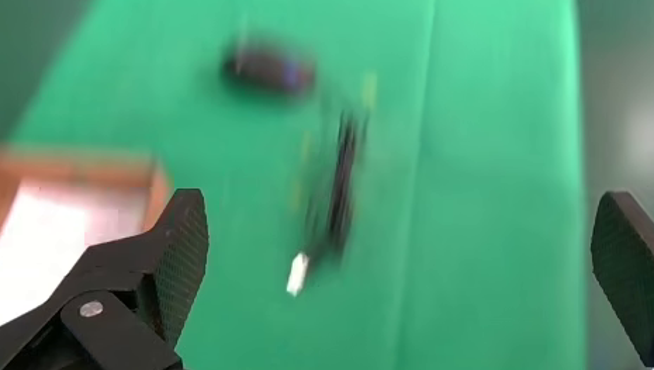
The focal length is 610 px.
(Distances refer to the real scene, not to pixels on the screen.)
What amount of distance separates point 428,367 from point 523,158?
0.771 feet

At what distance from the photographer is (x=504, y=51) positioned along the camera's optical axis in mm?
686

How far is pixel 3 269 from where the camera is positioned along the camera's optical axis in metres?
0.569

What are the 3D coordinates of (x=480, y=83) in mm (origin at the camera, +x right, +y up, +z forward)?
(169, 111, 660)

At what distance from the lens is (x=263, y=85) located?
2.209ft

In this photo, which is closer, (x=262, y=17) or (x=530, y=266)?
(x=530, y=266)

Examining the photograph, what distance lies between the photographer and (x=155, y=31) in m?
0.749

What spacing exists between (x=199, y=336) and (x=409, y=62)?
371mm

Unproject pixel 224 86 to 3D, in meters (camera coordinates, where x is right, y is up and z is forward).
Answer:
(-0.113, 0.110, 0.688)

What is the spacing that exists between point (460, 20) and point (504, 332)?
15.17 inches

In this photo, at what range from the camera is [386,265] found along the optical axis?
549 millimetres

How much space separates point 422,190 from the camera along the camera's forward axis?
1.937 ft

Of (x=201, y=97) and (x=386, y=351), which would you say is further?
(x=201, y=97)

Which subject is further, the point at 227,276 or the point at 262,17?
the point at 262,17

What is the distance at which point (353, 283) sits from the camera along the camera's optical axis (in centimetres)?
54.3

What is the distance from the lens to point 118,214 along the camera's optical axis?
59.2 cm

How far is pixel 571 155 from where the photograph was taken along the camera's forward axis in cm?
59.8

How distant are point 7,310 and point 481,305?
0.408m

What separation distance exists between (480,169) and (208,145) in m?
0.278

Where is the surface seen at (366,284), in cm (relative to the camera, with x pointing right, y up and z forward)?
(3.6, -8.8, 54.1)

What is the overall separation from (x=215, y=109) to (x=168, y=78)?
7.7cm
